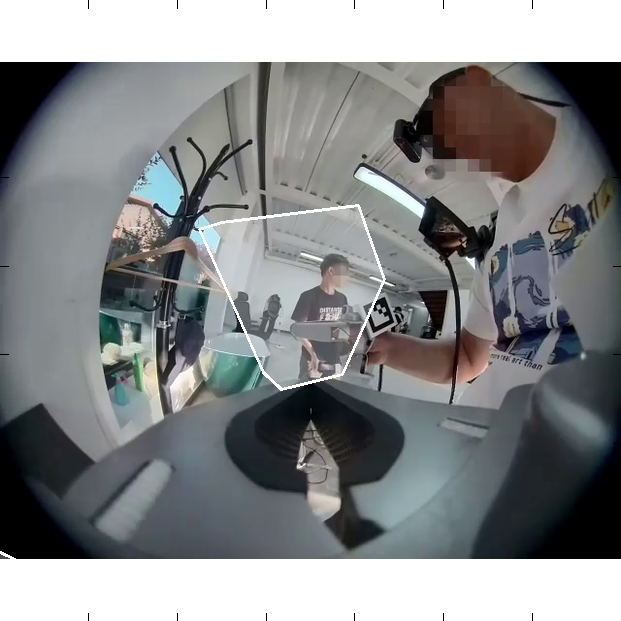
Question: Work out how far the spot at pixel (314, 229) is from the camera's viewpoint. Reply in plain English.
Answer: 307 cm.

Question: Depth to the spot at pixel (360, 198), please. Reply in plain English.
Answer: 180 cm, roughly.

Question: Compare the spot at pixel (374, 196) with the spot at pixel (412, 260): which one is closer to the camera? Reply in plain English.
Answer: Closer: the spot at pixel (374, 196)

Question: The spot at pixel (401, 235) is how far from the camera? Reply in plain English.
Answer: Maybe 240 cm.

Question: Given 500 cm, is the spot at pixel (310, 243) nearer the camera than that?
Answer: yes

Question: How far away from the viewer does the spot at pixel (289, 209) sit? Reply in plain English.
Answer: About 244 cm from the camera.

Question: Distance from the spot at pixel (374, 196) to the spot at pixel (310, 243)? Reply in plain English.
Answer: About 224 cm apart.

